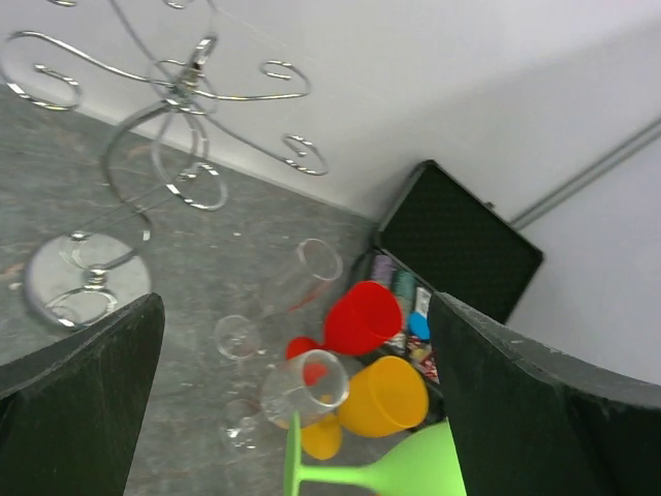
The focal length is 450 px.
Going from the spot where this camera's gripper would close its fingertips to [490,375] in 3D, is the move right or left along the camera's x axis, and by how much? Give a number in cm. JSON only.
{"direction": "right", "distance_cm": 4.7}

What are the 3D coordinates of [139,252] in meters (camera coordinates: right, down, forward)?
(-0.262, 0.006, 0.597)

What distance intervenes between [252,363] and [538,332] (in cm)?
67.3

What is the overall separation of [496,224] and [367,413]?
56.1 cm

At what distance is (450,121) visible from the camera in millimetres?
833

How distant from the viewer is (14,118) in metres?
0.595

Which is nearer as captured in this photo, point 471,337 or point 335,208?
point 471,337

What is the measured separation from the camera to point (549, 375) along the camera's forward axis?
0.084m

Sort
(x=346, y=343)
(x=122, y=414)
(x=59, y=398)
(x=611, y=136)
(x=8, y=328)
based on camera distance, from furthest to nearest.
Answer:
(x=611, y=136) > (x=346, y=343) > (x=8, y=328) > (x=122, y=414) > (x=59, y=398)

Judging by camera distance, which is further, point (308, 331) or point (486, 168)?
point (486, 168)

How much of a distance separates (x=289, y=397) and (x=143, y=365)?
336 mm

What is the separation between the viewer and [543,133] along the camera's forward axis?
34.98 inches

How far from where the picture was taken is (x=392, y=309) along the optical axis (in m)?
0.595

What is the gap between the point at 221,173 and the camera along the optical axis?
2.567 ft

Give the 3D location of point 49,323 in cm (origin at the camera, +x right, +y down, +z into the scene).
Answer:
(-31.0, 8.4, 46.9)

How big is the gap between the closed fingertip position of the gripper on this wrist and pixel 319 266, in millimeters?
352

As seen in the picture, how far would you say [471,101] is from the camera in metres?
0.806

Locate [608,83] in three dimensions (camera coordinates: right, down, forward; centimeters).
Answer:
(48.9, -29.1, 81.1)

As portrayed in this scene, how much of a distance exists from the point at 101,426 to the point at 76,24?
2.249 feet

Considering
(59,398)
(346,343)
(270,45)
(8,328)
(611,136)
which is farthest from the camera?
(611,136)

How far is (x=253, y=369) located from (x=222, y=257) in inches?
7.01

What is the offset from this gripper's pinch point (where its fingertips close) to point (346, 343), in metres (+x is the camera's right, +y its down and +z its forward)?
(0.030, 0.101, 0.415)

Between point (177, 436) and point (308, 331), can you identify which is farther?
point (308, 331)

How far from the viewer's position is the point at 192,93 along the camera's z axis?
330 mm

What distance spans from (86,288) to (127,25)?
1.242 feet

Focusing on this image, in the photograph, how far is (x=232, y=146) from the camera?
806mm

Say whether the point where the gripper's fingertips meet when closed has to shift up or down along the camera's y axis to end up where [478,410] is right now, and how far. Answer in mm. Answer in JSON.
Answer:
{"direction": "down", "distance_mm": 20}
